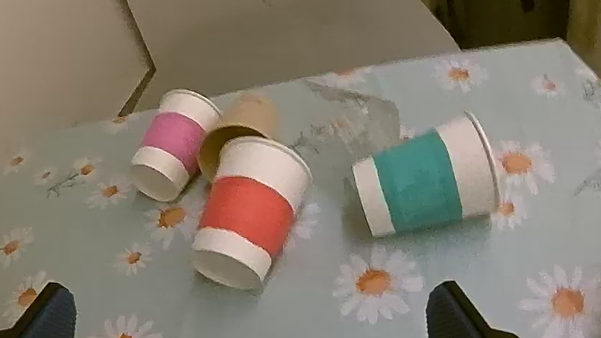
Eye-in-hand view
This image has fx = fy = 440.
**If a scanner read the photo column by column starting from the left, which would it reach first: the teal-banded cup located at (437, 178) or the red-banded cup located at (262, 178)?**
The red-banded cup

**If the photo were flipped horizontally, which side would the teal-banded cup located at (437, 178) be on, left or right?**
Left

